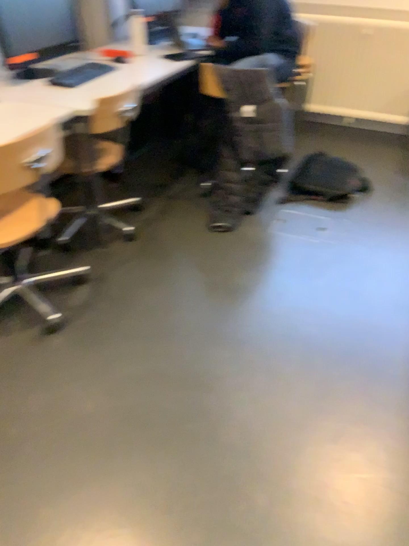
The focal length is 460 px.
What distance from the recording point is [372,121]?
3.89 m

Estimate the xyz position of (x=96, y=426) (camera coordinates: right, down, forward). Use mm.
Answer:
(-369, 546, 1562)

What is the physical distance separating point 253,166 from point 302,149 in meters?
1.24

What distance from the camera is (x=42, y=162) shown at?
1609mm

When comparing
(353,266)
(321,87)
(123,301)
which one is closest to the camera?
(123,301)

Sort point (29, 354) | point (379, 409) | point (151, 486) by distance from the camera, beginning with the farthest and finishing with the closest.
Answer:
point (29, 354)
point (379, 409)
point (151, 486)

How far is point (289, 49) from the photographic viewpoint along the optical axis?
2.97 meters

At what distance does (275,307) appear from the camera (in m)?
2.08

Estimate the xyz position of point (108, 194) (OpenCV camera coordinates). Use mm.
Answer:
(-564, -433, 2705)

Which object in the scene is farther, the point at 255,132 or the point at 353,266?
the point at 255,132

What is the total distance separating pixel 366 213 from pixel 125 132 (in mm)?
1524

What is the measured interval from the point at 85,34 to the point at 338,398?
2822 millimetres

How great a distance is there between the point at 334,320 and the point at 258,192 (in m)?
0.99

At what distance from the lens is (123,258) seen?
2383mm

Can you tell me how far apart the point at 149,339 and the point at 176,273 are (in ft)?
1.55

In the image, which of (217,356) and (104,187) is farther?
(104,187)

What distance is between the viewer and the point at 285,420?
159cm

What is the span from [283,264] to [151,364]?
924 mm

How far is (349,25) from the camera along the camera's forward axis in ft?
11.8

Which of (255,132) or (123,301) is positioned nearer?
(123,301)

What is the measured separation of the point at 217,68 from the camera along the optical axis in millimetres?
2582

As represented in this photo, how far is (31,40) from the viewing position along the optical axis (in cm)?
226

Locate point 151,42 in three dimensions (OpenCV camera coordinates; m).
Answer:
(-0.41, -1.77, 3.60)
